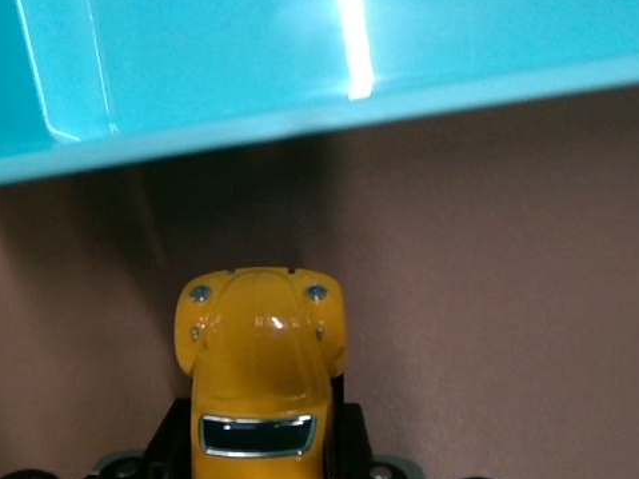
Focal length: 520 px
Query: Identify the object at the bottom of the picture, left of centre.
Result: a yellow toy car
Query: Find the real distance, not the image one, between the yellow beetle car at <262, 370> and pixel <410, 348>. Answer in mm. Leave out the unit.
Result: 82
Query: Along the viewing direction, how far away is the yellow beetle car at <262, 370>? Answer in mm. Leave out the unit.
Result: 132
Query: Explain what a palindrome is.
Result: A palindrome is a word or phrase that reads the same forwards and backwards.
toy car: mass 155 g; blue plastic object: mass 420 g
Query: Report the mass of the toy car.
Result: 155 g
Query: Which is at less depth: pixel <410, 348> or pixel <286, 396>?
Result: pixel <286, 396>
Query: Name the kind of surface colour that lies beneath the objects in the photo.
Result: brown
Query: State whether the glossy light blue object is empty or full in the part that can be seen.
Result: empty
